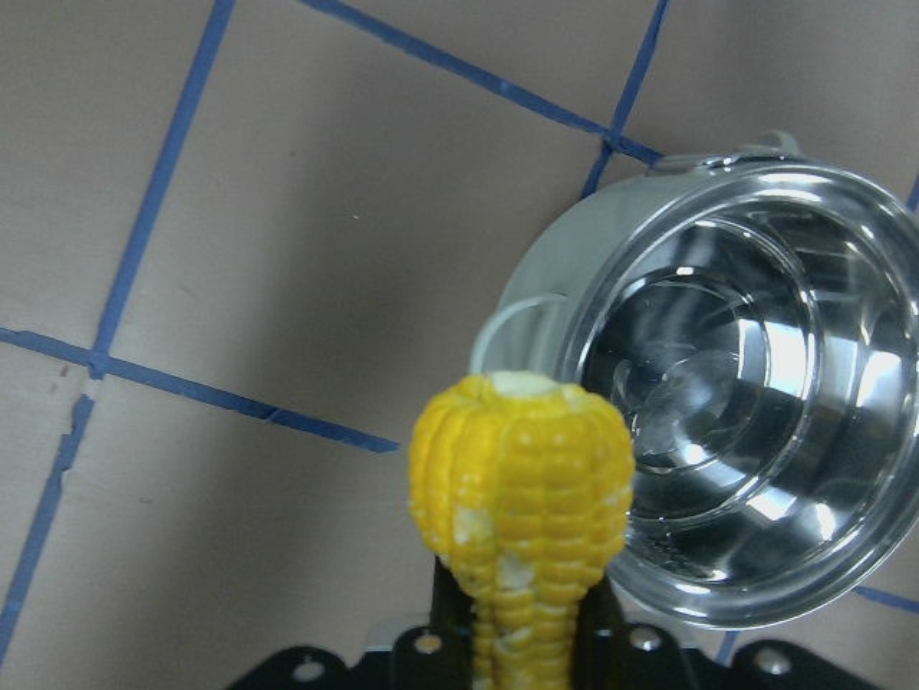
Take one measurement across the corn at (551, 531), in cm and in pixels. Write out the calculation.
Physical size ≈ 4.1 cm
Opposite edges: (420, 531), (623, 531)
Size in the image = 623 - 420 = 203 px
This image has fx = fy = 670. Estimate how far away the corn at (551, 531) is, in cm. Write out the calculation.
Depth = focal length · physical size / size in the image = 670 · 4.1 / 203 = 13.5 cm
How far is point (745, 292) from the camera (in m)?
0.43
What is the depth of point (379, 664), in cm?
10.7
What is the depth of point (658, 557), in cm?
37.1
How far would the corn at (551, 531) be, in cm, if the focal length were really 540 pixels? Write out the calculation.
Depth = focal length · physical size / size in the image = 540 · 4.1 / 203 = 10.9 cm
